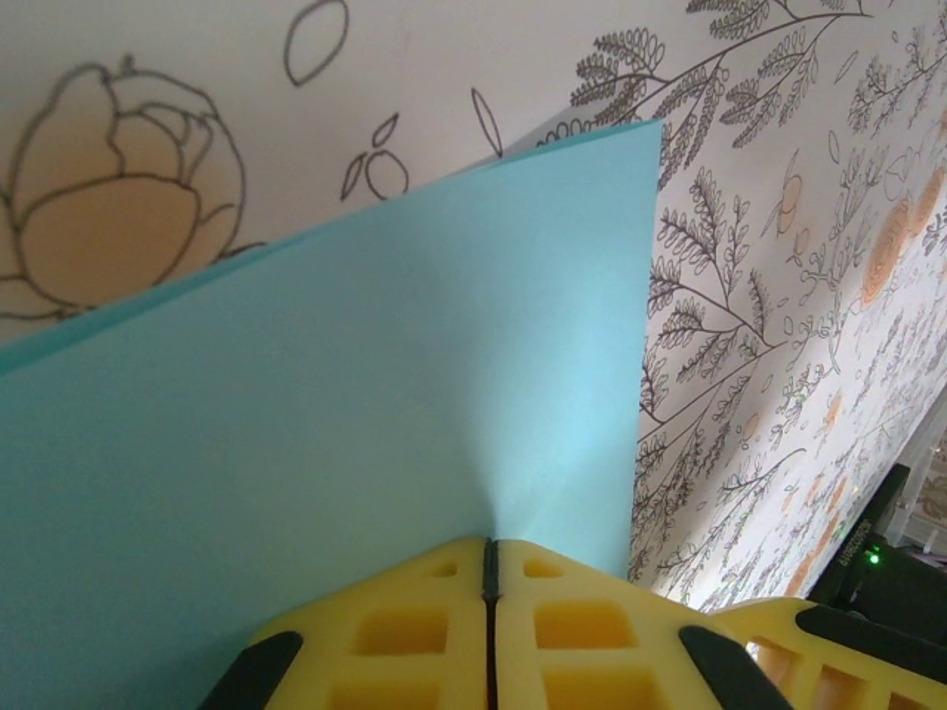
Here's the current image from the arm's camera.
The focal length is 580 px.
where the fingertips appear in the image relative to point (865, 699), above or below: above
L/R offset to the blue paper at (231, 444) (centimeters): 2.6 to the left
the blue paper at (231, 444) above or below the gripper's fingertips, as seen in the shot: above
